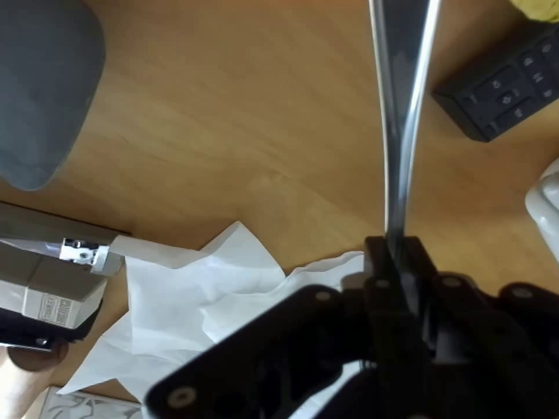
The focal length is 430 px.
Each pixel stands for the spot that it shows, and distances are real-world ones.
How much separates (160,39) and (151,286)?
163 millimetres

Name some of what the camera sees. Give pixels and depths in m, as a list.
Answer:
- silver fork [400,145]: 0.146 m

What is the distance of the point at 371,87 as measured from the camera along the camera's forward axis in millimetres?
222

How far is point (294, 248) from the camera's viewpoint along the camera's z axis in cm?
30.7

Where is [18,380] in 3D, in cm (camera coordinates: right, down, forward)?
(-18.4, 12.2, 32.1)

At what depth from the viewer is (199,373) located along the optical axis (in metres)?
0.092

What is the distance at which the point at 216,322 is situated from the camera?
13.17 inches

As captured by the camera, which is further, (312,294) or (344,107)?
(344,107)

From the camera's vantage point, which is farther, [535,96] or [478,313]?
[535,96]

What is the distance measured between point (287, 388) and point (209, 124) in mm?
164

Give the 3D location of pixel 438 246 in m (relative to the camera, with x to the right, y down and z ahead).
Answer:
(0.120, 0.028, 0.311)

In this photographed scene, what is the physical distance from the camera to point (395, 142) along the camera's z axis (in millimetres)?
146

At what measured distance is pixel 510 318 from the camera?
3.81 inches

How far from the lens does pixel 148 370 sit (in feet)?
1.248

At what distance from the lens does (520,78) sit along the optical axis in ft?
0.655

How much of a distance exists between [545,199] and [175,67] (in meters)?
0.195

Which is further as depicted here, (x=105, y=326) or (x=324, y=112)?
(x=105, y=326)

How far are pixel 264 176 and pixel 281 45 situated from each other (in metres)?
0.081
